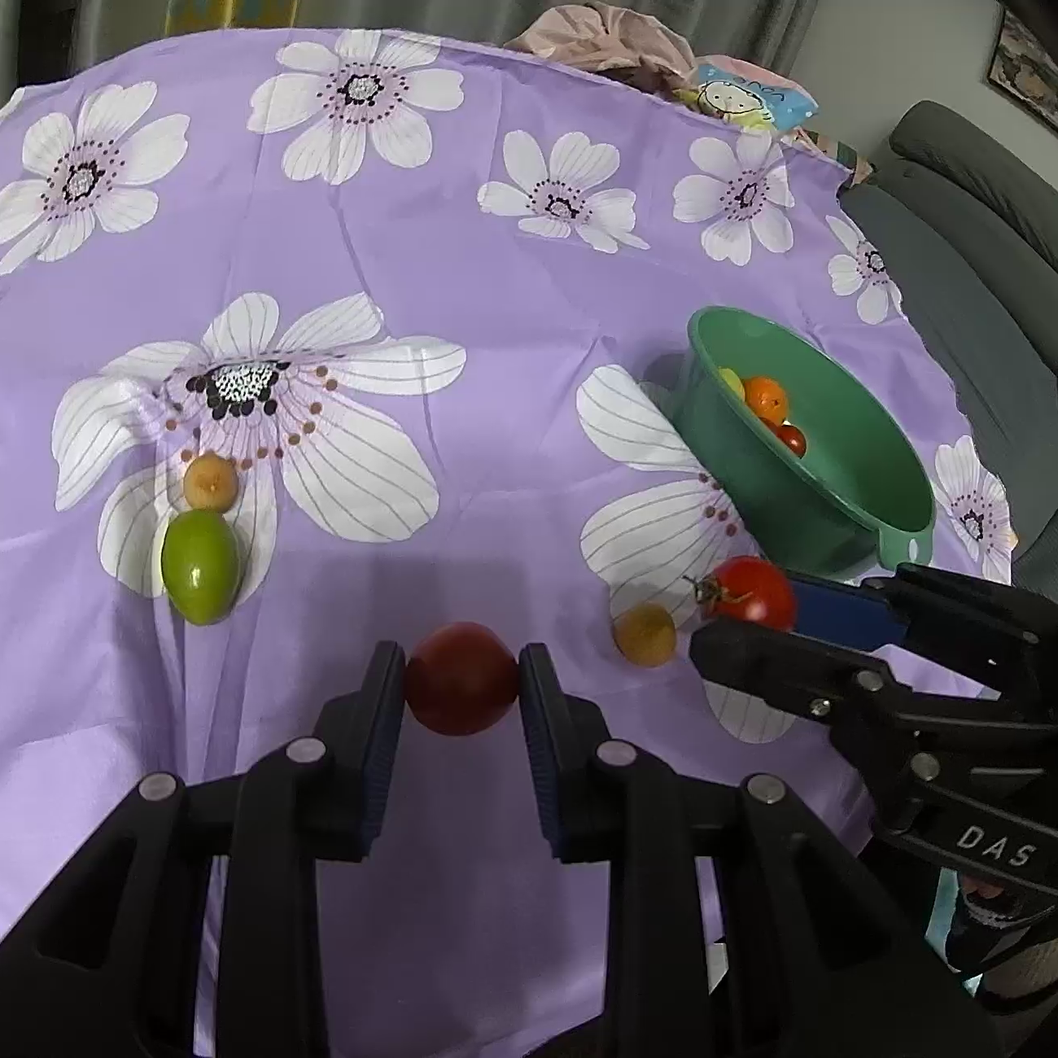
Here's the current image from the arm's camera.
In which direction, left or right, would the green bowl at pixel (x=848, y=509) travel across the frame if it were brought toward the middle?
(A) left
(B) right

(A)

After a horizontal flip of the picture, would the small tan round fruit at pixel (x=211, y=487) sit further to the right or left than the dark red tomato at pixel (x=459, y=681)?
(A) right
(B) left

(A)

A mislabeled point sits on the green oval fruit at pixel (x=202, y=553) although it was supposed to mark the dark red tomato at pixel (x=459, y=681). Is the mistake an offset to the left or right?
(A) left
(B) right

(A)

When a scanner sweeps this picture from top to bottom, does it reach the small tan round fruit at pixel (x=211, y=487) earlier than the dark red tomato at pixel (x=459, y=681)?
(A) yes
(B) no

(A)

